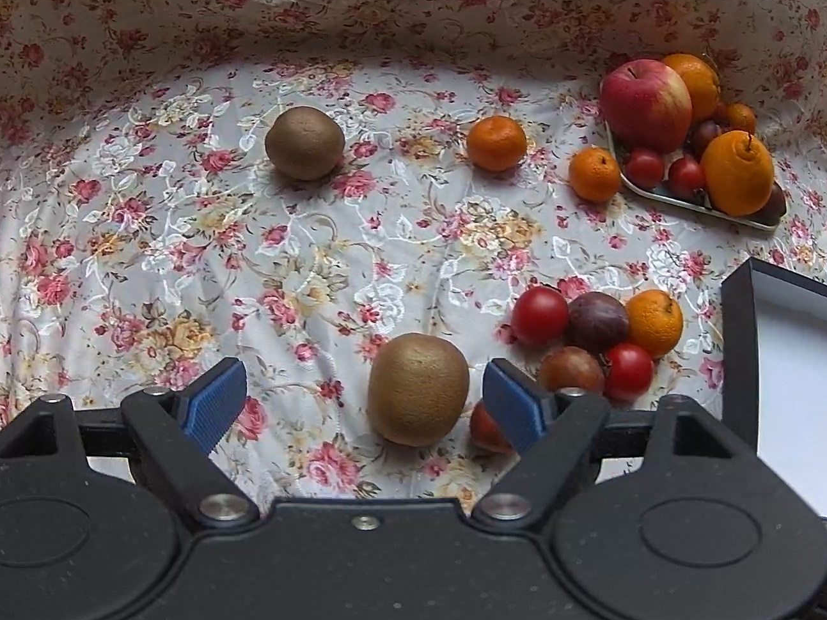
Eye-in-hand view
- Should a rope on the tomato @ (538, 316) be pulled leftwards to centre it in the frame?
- Yes.
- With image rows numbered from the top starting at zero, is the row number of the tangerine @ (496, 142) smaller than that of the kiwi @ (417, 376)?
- Yes.
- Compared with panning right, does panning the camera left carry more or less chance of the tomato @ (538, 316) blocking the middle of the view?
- Less.
